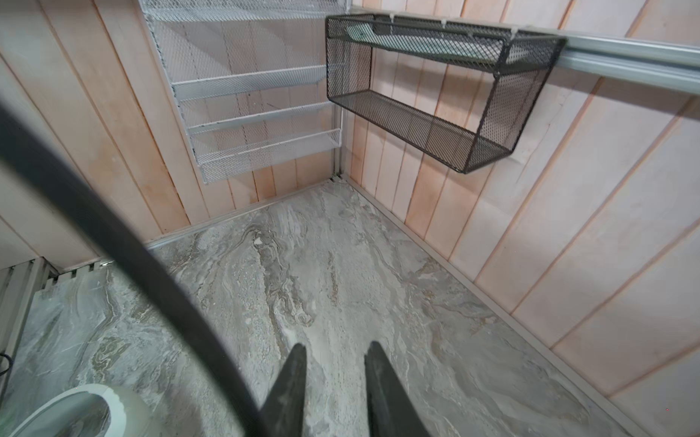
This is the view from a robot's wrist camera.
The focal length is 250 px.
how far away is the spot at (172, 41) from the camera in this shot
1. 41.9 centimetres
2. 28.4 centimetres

1

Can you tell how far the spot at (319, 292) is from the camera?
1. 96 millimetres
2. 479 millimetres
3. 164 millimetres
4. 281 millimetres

2

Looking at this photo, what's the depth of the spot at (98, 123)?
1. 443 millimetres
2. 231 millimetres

1

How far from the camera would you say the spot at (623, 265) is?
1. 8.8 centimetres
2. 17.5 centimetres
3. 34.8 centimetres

3

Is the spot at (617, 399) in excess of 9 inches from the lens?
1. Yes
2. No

1

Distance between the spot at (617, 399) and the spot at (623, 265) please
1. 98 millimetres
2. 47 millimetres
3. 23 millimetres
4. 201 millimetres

4

